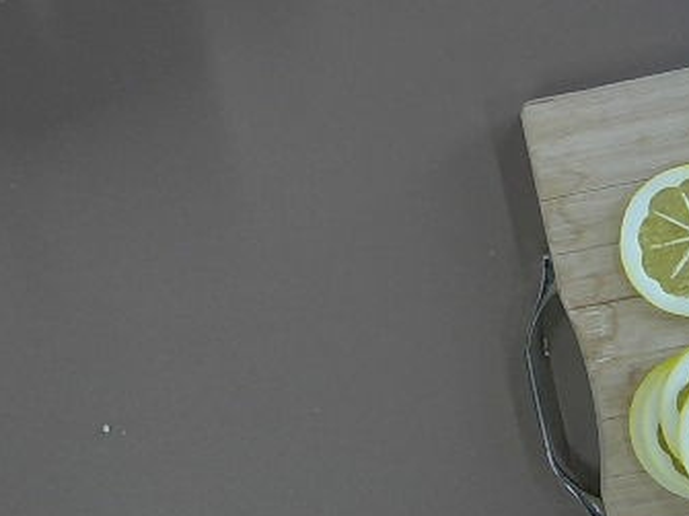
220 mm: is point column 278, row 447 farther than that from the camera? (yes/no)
yes
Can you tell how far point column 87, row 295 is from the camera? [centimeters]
That's 42.1 cm.
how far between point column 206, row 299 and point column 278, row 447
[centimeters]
Looks like 6.8 cm.
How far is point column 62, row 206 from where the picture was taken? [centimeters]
Estimated at 42.3 cm.
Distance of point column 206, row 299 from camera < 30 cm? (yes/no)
no
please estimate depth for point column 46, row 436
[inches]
Its depth is about 16.7 in.
